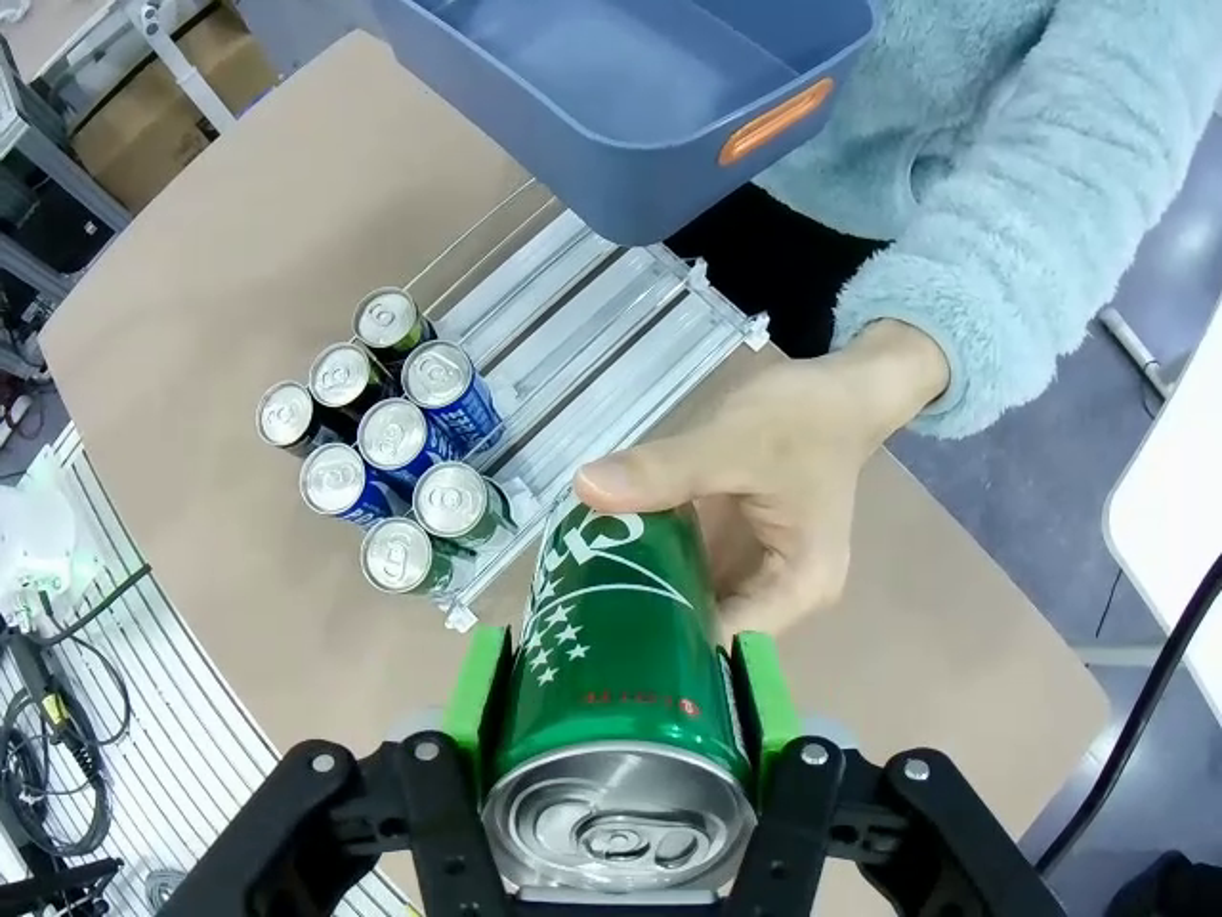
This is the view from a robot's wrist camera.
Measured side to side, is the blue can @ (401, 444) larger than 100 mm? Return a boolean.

false

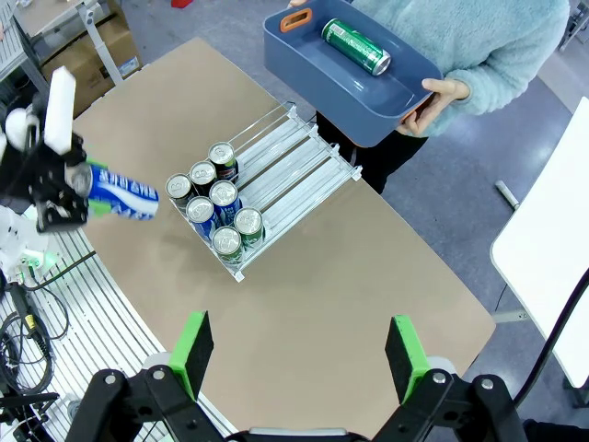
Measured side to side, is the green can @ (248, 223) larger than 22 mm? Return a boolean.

true

